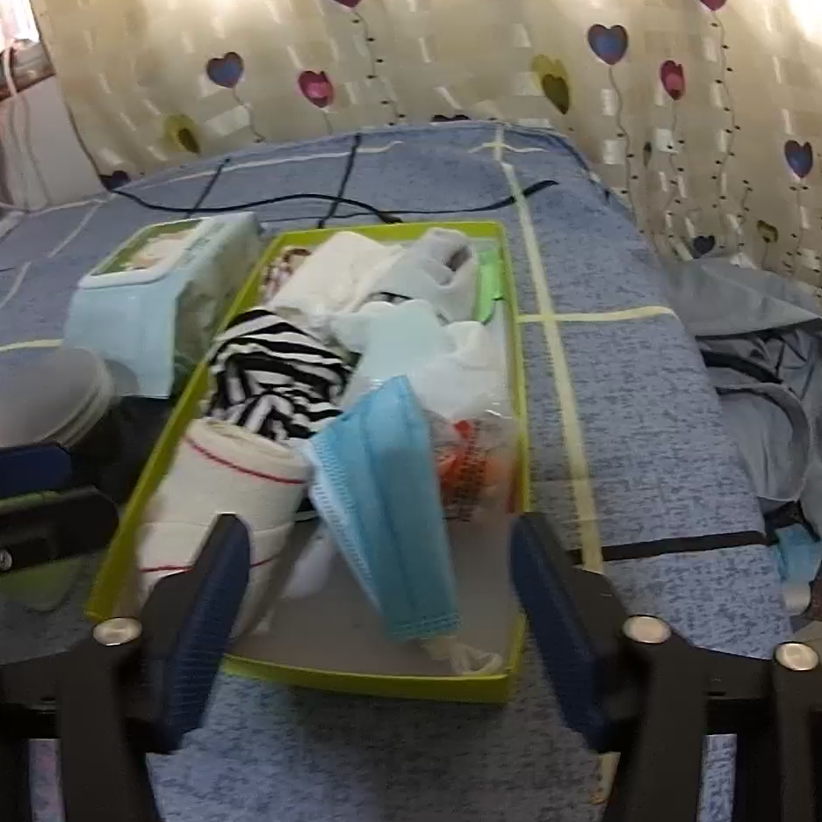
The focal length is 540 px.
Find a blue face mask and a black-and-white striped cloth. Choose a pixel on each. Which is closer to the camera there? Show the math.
Blue face mask: pixel (376, 498), depth ≈ 16.9 cm
Black-and-white striped cloth: pixel (278, 383), depth ≈ 22.8 cm
Comparison: 16.9 < 22.8
Answer: blue face mask
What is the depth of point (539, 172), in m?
0.44
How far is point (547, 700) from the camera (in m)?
0.15
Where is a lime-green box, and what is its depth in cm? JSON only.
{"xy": [112, 597], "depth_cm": 18.0}
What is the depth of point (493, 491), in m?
0.19
